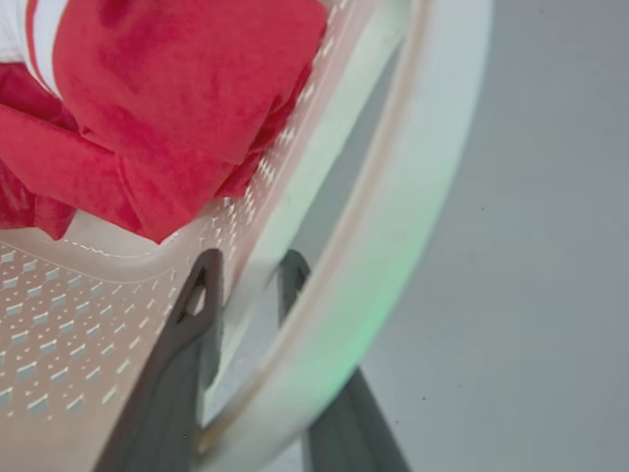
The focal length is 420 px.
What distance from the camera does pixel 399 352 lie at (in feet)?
0.875

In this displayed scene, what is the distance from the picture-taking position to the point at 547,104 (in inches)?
9.74

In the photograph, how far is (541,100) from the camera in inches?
9.70

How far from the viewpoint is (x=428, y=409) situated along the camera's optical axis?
27.4 cm

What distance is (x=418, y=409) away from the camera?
10.79 inches

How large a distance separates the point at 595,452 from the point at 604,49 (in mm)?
239

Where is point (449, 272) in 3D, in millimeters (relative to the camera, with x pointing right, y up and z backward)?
(77, -21, -262)

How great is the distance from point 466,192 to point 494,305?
7.0 cm

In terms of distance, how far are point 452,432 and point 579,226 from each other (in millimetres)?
143

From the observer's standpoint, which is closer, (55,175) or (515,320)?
(55,175)

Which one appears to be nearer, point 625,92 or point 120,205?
point 120,205

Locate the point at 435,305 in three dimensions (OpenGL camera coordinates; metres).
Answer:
(0.070, -0.041, -0.265)

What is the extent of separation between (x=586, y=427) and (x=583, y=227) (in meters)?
0.126

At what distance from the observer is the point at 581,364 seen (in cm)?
27.8

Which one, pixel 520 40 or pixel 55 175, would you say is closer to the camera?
pixel 55 175

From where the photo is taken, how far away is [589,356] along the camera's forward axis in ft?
0.910

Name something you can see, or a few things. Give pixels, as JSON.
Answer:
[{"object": "handle", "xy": [434, 148]}]

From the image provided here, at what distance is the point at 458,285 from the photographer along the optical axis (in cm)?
26.4
